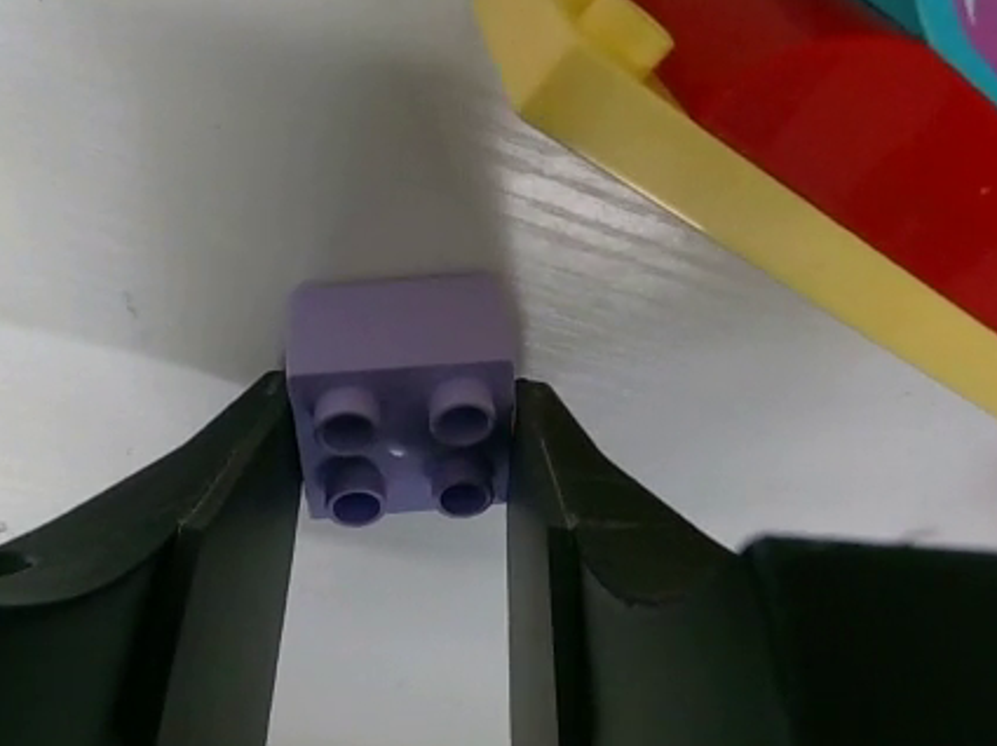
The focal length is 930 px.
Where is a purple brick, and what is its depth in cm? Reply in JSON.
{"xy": [397, 364], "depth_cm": 12.9}
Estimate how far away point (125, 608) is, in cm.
6.7
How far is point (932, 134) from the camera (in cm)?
9.9
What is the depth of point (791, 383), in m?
0.165
